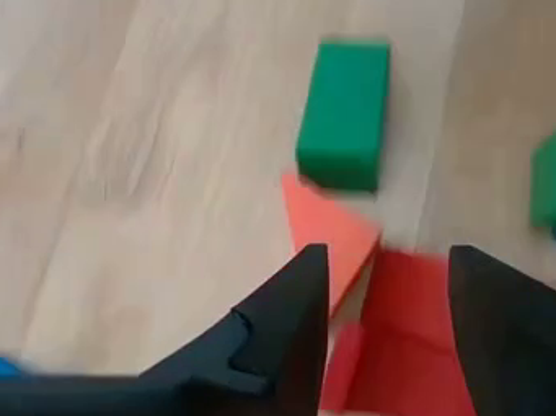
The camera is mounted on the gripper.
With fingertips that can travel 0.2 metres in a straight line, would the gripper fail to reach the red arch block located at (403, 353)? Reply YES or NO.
NO
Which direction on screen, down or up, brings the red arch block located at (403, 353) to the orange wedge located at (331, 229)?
up
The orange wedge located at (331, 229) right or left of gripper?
left
